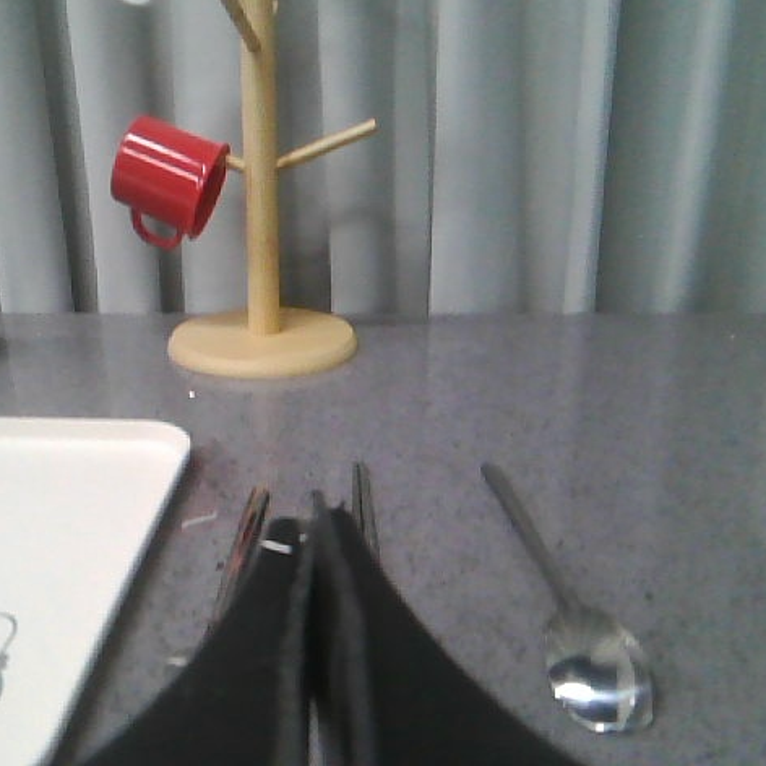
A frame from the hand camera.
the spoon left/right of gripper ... Right.
